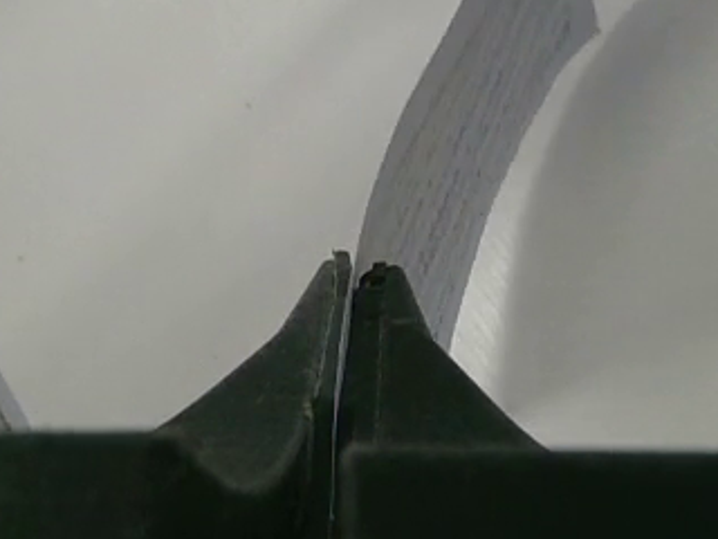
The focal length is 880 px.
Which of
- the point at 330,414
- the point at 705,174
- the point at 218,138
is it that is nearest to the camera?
the point at 330,414

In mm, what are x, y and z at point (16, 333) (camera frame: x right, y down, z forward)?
(-196, 36, 521)

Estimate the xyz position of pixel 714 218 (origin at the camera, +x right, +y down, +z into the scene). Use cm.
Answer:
(16.1, -2.3, 39.0)

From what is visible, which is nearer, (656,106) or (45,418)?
(656,106)

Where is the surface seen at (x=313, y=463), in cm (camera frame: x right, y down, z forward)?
(-0.4, 1.6, 7.4)

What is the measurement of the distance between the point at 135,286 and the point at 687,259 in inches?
11.43

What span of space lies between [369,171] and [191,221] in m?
0.10

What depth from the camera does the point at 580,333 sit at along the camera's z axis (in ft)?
1.34

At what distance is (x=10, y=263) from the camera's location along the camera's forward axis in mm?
525

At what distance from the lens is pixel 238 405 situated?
8.8 cm

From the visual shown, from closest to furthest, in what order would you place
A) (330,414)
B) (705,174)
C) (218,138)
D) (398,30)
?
(330,414) → (705,174) → (398,30) → (218,138)

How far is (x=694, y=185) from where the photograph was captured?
0.39 m

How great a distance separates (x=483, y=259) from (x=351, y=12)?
0.491 ft

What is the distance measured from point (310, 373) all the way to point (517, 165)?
34.2cm

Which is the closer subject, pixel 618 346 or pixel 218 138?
pixel 618 346

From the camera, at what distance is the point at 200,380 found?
0.48 meters

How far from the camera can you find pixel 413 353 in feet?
0.33

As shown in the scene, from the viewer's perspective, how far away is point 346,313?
117 millimetres

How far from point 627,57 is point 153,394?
30.1cm

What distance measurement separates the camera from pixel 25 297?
52.0 centimetres

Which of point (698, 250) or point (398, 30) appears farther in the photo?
point (398, 30)

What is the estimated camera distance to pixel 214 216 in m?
0.48

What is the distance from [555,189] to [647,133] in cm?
5.0
